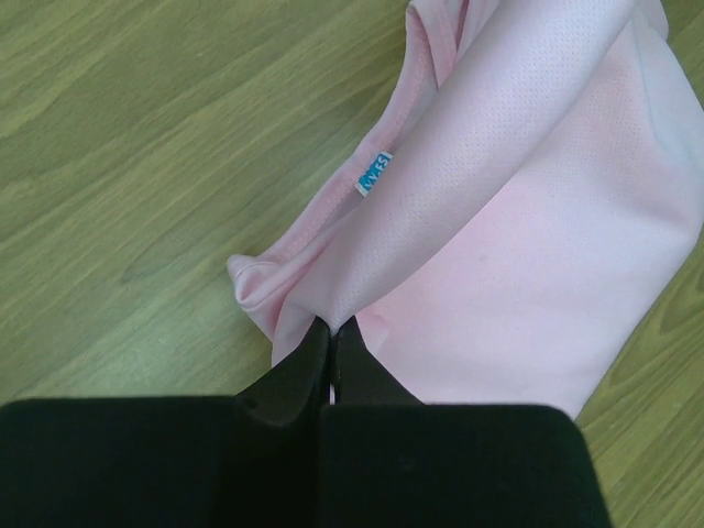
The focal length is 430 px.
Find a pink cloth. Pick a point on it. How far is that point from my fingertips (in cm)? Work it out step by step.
Where the fingertips would meet: at (336, 323), depth ≈ 14.9 cm
Pink cloth: at (531, 215), depth ≈ 19.1 cm
Forward = object depth − fingertip depth = 19.1 − 14.9 = 4.2 cm
Right of the fingertips ≈ 8.5 cm
Down from the fingertips ≈ -4.3 cm
Total distance = √(forward² + right² + down²) = √(4.2² + 8.5² + (-4.3)²) = 10.4 cm
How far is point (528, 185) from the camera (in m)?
0.189
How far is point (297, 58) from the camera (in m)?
0.212
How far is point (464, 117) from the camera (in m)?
0.123
